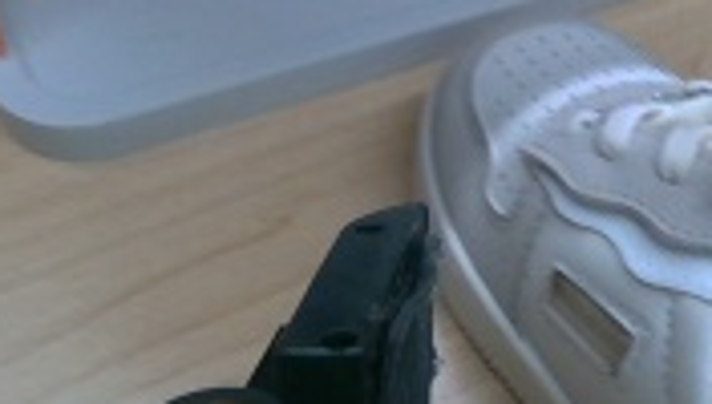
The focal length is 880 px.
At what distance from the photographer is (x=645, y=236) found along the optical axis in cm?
15.3

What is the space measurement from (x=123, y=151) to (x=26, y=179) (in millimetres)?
22

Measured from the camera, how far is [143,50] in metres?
0.238

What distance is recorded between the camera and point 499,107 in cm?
18.9

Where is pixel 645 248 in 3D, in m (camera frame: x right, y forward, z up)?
(0.052, 0.152, -0.008)

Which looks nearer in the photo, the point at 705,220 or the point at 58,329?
the point at 705,220

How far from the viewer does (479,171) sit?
185mm

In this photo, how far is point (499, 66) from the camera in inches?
7.80

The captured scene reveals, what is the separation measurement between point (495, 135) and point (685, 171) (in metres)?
0.045

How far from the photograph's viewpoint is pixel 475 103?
7.60 inches

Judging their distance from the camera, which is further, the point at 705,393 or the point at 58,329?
the point at 58,329

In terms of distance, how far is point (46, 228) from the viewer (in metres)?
0.213

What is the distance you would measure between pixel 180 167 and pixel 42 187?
0.101 ft

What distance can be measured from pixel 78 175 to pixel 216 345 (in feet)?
0.188

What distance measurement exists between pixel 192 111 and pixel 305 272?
52 mm

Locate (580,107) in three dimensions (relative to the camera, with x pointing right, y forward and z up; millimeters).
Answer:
(47, 180, 20)

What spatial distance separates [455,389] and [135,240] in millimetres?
81

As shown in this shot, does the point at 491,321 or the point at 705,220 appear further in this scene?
the point at 491,321

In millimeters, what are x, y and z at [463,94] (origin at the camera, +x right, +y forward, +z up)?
(25, 197, 24)

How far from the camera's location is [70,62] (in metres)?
0.233

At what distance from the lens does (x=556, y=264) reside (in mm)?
164
